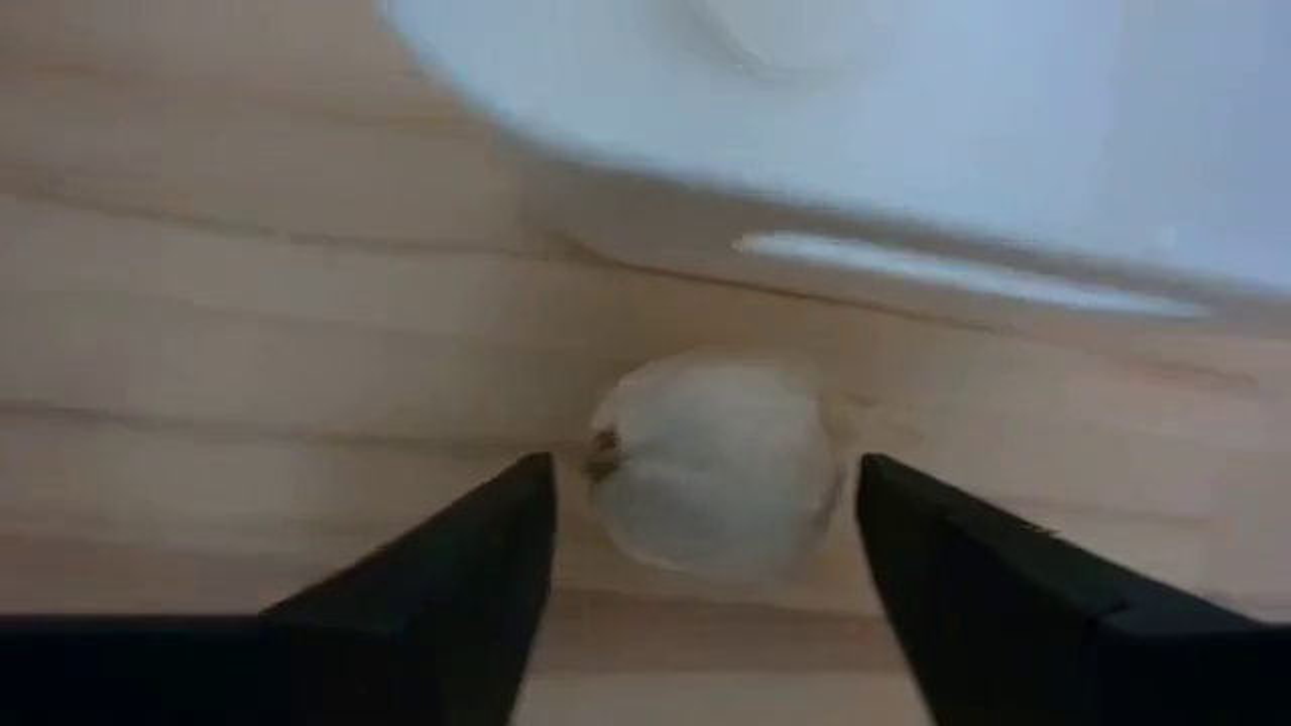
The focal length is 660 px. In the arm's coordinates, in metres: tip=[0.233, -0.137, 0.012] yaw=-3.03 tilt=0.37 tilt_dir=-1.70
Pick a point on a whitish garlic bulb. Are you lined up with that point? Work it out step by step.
Whitish garlic bulb: pixel (715, 462)
Going straight down, the gripper lands at: (715, 480)
Offset right in the picture ≈ -0.001 m
Offset up in the picture ≈ 0.004 m
Picture right, in the arm's axes = (cos(yaw), sin(yaw)) = (cos(-3.03), sin(-3.03)) = (-0.994, -0.111)
Picture up, in the arm's axes = (-sin(yaw), cos(yaw)) = (0.111, -0.994)
Move = offset right * picture right + offset up * picture up = -0.001 * (-0.994, -0.111) + 0.004 * (0.111, -0.994) = (0.001, -0.004) m
New position = tip + move = (0.233, -0.137) + (0.001, -0.004) = (0.234, -0.141) m
Distance to move = sqrt(0.001^2 + (-0.004)^2) = 0.004 m
Lined up (within 0.02 m)? 0.004 < 0.02, so yes
